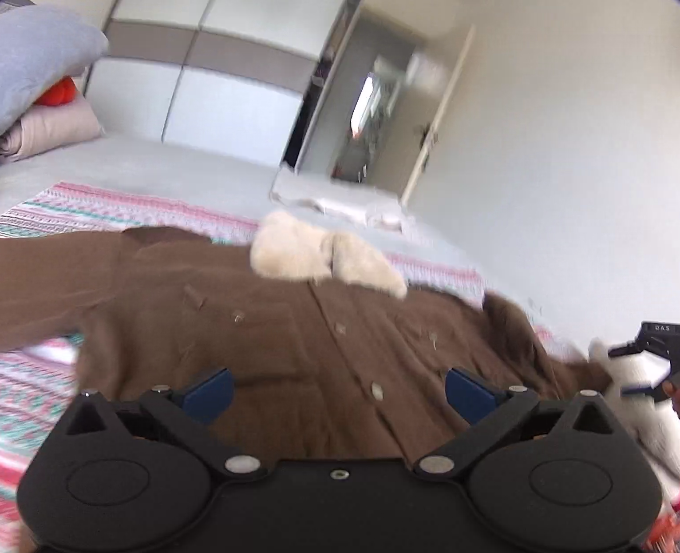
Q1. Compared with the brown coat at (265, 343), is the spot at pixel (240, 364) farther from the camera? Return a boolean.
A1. false

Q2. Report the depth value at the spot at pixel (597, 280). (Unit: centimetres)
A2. 108.8 centimetres

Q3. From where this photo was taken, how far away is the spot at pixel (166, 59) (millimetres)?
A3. 1563 millimetres

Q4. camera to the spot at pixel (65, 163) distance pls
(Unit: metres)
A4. 0.615 metres

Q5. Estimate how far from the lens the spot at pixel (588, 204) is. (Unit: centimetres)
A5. 115.8 centimetres

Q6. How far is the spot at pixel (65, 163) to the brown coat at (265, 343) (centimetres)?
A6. 82.1 centimetres

